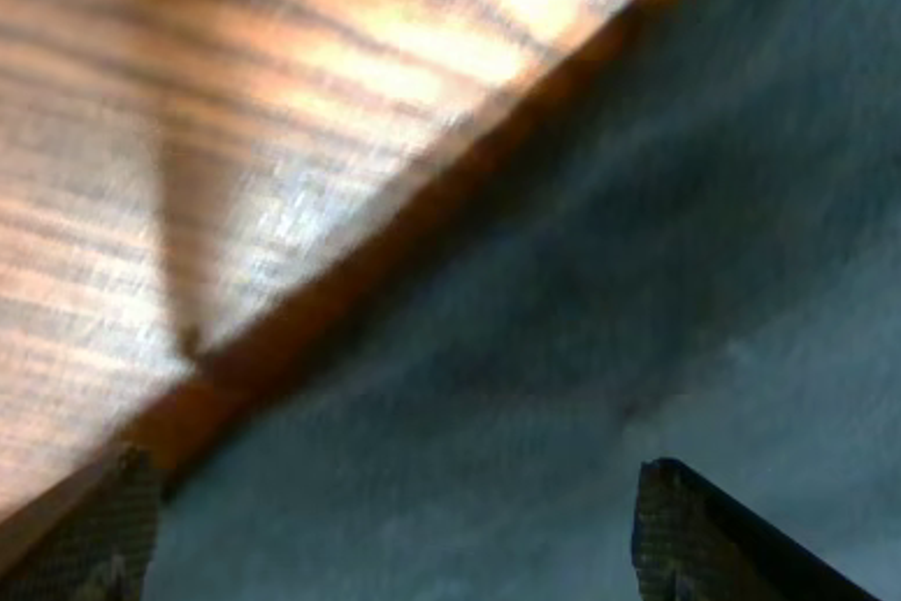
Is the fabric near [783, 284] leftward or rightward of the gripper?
Should be right.
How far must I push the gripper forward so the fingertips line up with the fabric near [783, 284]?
1.4 cm more.
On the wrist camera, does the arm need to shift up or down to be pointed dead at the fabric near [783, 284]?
Needs to go up.
